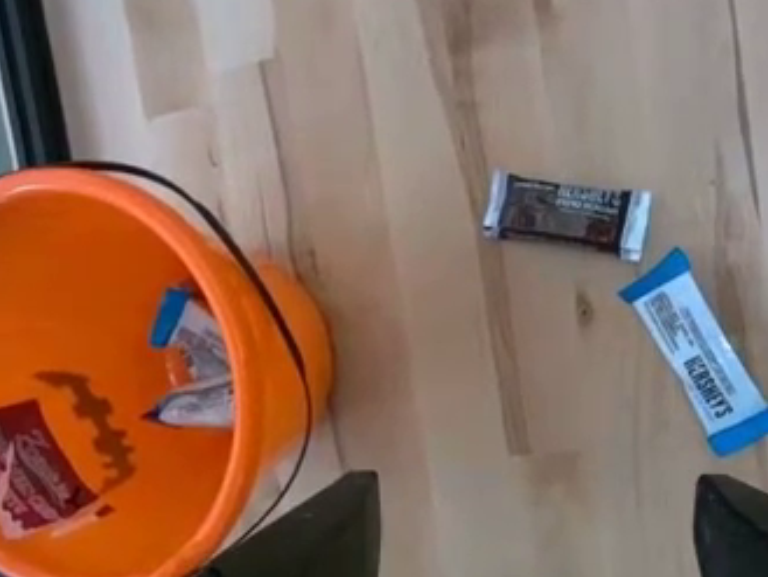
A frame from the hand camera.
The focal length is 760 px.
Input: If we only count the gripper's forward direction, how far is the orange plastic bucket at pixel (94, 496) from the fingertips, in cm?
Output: 21.5
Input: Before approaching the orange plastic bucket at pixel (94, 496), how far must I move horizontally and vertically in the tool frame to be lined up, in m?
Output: left by 0.188, down by 0.119
